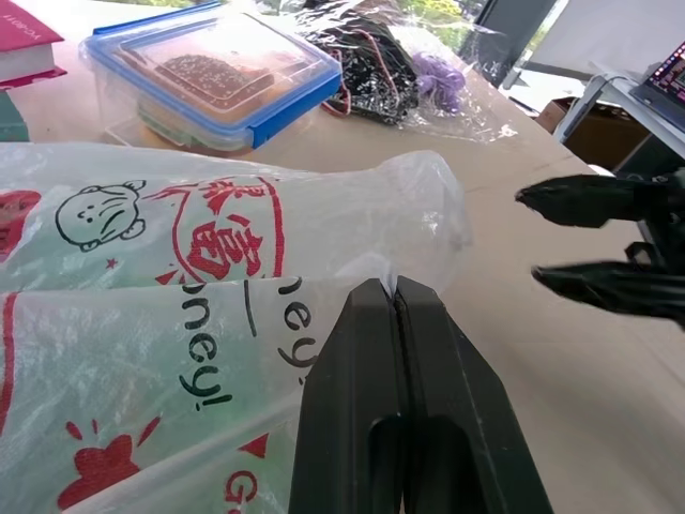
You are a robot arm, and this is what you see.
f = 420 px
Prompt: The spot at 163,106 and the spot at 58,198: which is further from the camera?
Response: The spot at 163,106.

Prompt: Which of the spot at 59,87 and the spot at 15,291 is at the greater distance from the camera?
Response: The spot at 59,87.

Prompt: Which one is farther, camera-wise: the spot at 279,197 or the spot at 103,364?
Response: The spot at 279,197.

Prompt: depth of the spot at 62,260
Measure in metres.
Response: 0.124 m.

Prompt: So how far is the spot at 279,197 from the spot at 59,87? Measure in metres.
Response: 0.322 m.

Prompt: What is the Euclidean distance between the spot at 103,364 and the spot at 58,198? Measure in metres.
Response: 0.067 m.

